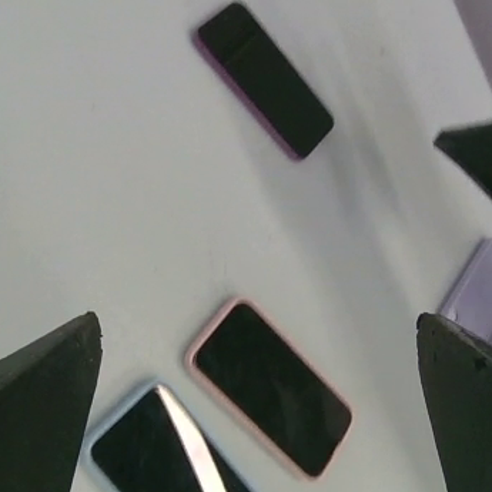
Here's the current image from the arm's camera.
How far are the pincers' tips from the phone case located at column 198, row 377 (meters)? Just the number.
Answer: 0.268
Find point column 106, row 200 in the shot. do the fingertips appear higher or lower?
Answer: lower
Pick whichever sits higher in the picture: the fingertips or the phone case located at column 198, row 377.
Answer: the fingertips
